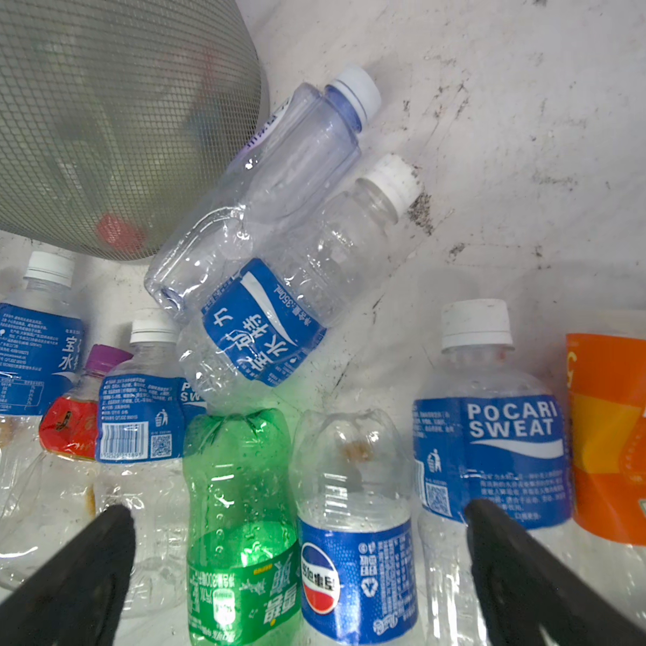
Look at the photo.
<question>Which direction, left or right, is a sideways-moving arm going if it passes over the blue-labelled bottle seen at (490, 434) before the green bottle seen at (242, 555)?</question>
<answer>left</answer>
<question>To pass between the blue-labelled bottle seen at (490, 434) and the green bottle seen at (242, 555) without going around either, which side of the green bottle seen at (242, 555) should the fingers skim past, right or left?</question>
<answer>right</answer>
